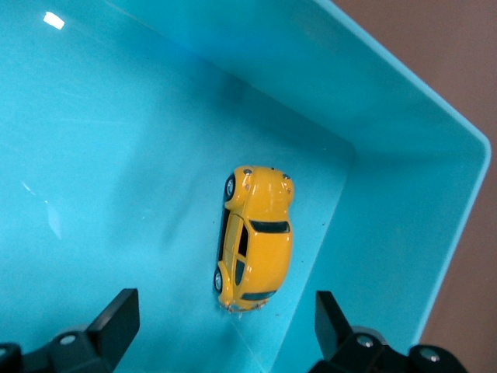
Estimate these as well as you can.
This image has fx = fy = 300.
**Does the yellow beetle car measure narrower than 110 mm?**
Yes

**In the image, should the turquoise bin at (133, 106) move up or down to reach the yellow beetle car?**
down

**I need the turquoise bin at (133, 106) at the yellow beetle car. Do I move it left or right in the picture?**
right

